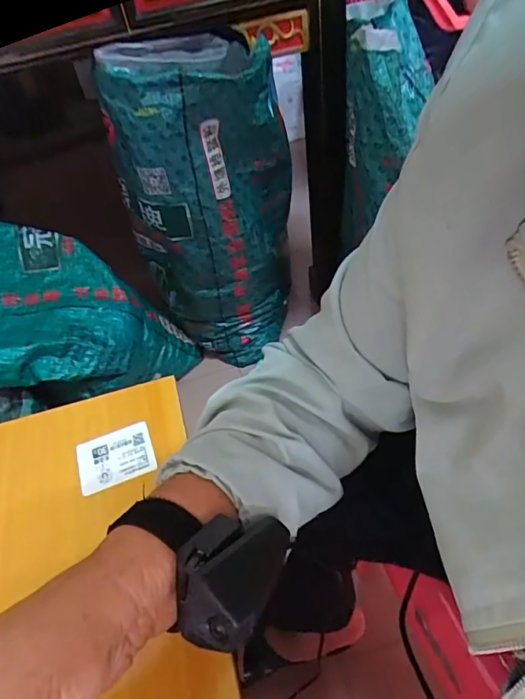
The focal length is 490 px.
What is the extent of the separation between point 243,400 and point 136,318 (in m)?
0.661

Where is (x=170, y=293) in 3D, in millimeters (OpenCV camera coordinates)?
(-189, -115, 1003)

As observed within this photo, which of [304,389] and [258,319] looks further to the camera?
[258,319]

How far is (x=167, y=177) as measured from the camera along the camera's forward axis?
752 millimetres

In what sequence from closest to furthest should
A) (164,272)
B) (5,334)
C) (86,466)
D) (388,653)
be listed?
(86,466) → (388,653) → (5,334) → (164,272)

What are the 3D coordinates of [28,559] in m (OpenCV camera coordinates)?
(-0.167, 0.150, 0.349)

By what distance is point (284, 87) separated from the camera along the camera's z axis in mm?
1578

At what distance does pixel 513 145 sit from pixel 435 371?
109 mm

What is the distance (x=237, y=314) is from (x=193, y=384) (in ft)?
0.584

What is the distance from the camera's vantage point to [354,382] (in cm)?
30.1

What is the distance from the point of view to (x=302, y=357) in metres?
0.329

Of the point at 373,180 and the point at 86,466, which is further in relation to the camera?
the point at 373,180

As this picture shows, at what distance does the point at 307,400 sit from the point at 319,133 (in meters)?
0.760

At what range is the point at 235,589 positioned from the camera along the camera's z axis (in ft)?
0.710

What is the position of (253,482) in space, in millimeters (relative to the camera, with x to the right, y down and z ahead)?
(-5, 74, 271)

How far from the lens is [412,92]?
832mm

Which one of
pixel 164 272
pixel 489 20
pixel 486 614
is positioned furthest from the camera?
pixel 164 272

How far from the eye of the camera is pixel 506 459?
0.733 feet

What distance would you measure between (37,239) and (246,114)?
468 millimetres

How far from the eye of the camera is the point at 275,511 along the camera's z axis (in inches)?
10.68

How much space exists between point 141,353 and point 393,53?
0.629 metres

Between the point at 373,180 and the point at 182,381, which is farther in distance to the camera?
the point at 182,381

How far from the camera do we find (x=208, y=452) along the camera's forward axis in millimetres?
281
